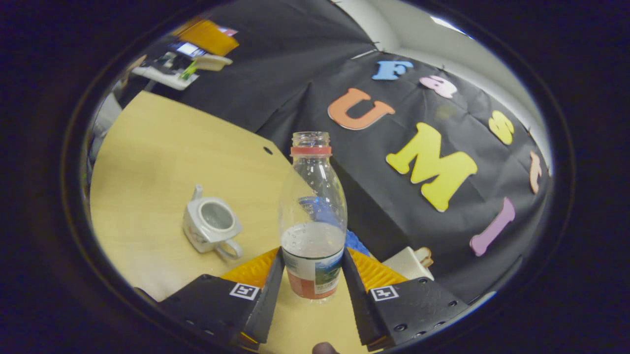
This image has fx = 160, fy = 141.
**Question:** Less than 1m between the lens and the point at (x=359, y=133)? (Y/N)
**Answer:** Y

**Question:** Find the distance between the point at (x=320, y=162) and the camera.
**Answer:** 0.109m

**Question:** Work out how far the point at (x=272, y=288) is from the camera's viewpoint.
**Answer:** 0.077m

**Question:** Checking: how far is the point at (x=305, y=218) from the point at (x=272, y=288)?
**Answer:** 0.060m

**Question:** The point at (x=305, y=218) — depth?
**Answer:** 0.103m

**Question:** camera distance: the point at (x=409, y=147) less than the point at (x=440, y=213)? (Y/N)
**Answer:** N

**Question:** Compute the depth of the point at (x=319, y=115) in camera coordinates.
**Answer:** 0.855m

